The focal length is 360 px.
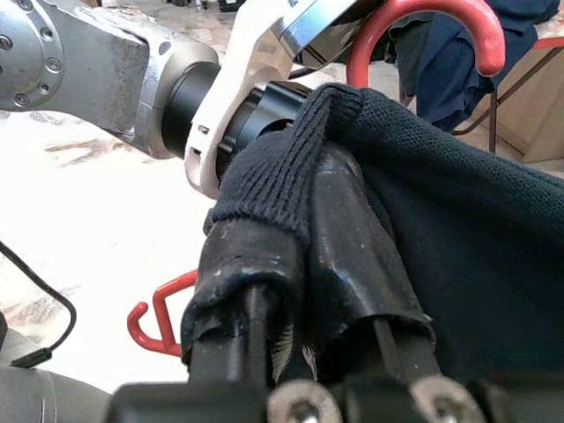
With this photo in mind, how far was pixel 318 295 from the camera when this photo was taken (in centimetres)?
6.5

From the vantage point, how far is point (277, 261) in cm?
6.3

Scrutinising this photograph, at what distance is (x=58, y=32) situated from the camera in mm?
153

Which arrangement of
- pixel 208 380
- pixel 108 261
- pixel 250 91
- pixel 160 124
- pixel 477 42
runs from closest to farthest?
pixel 208 380 < pixel 477 42 < pixel 250 91 < pixel 160 124 < pixel 108 261

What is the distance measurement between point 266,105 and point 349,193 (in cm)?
7.9

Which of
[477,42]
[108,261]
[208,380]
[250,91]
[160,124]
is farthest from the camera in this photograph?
[108,261]

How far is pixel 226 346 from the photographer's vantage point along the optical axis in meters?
0.07

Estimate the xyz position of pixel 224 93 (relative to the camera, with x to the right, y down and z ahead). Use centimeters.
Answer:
(-2.3, -4.4, 13.9)

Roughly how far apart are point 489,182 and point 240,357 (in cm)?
6.7

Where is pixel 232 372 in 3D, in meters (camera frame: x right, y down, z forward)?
(-0.009, 0.031, 0.066)

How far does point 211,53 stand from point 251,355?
0.15 meters

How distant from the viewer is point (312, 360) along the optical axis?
0.07 m

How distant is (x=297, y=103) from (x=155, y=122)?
7.1 centimetres

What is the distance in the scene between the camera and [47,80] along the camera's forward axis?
0.530 ft

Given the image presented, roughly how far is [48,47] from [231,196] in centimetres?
14.8

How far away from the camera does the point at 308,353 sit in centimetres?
7.2

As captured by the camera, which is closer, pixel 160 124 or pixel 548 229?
pixel 548 229

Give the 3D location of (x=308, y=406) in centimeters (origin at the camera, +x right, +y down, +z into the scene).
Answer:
(0.4, 3.1, 5.5)

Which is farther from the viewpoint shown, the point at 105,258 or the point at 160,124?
the point at 105,258

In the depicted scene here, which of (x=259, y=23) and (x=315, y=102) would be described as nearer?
(x=315, y=102)

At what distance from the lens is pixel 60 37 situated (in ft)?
0.51

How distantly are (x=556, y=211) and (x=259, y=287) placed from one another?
6.7 centimetres

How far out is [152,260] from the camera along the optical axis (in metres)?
0.93
